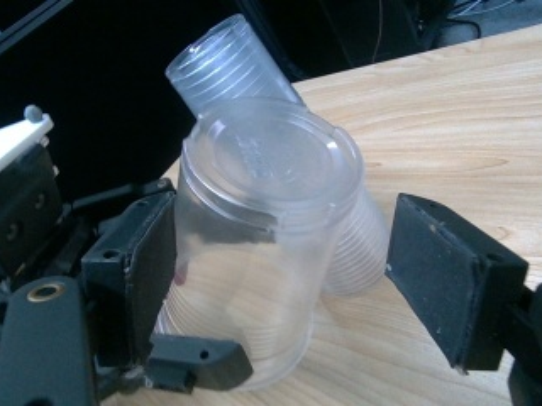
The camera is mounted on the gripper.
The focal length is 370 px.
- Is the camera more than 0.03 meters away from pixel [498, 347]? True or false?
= true
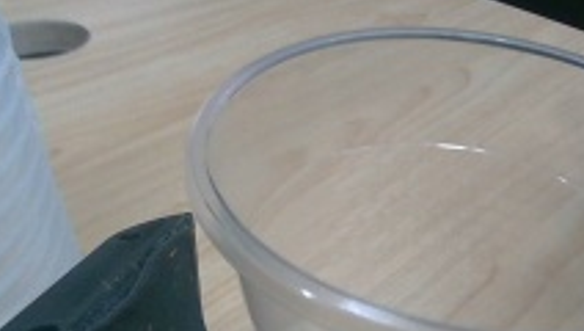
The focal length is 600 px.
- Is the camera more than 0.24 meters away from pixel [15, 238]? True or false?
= false
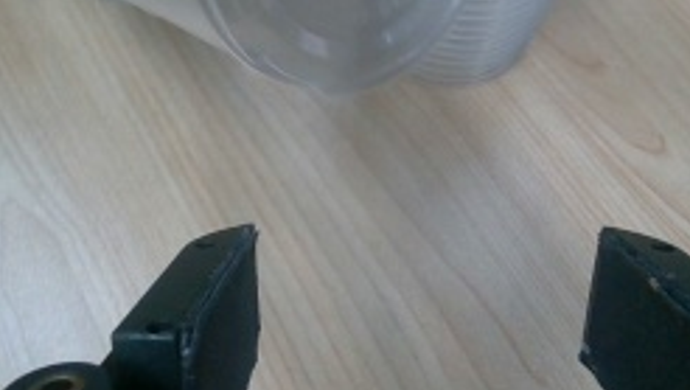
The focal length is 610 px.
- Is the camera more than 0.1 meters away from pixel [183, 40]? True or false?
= true
